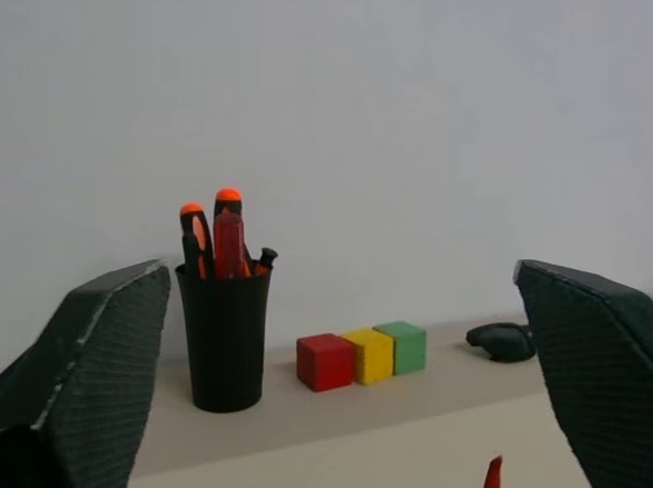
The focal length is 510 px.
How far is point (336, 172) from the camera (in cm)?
57.6
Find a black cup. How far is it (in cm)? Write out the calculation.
Pixel: (225, 362)
Endpoints: (213, 411), (222, 280)
Size in the image = sqrt((222 - 213)^2 + (411 - 280)^2) = 131 px
True size: about 11.2 cm
Depth = focal length * true size / size in the image = 510 * 11.2 / 131 = 43.6 cm
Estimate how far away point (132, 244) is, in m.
0.50
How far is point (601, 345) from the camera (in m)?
0.07
